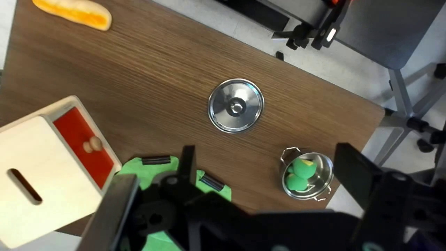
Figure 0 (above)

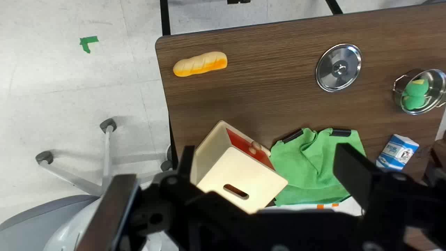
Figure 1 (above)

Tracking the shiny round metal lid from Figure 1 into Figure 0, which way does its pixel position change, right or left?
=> Left
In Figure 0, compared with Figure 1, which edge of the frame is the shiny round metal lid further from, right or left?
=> Right
